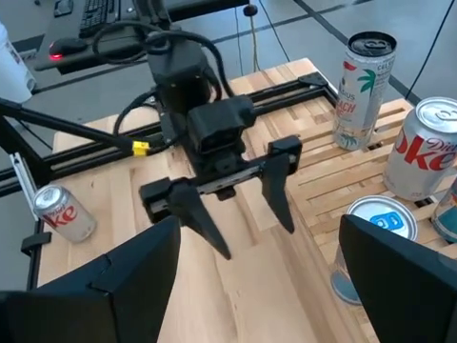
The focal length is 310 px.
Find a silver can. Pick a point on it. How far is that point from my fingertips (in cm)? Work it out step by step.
Where the fingertips would meet: pixel (264, 226), depth ≈ 10.9 cm
Silver can: pixel (434, 136), depth ≈ 31.1 cm
Ahead = object depth - fingertip depth = 31.1 - 10.9 = 20.2 cm
Right of the fingertips ≈ 19.3 cm
Down from the fingertips ≈ -5.6 cm
Straight-line distance = √(ahead² + right² + down²) = √(20.2² + 19.3² + (-5.6)²) = 28.5 cm
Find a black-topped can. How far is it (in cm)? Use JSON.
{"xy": [371, 46], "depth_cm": 35.6}
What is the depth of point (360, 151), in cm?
46.0
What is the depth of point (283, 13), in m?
2.976
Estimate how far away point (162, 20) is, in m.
0.408
